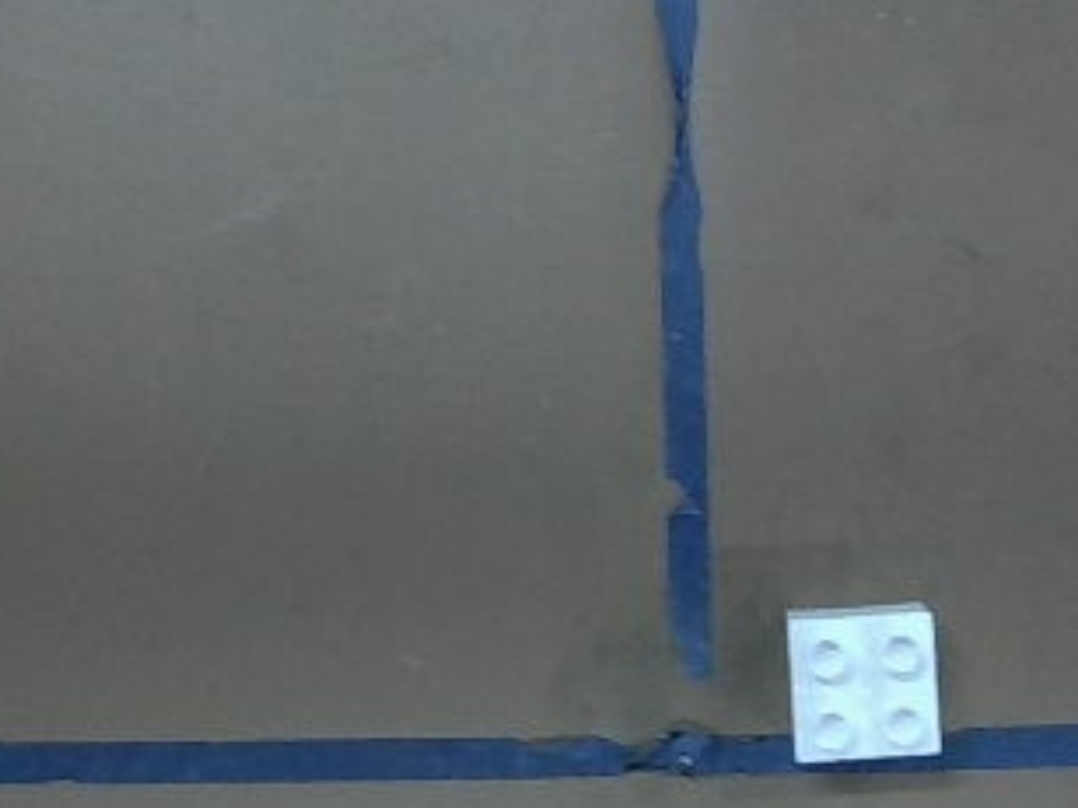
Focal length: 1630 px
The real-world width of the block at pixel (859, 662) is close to 3cm.
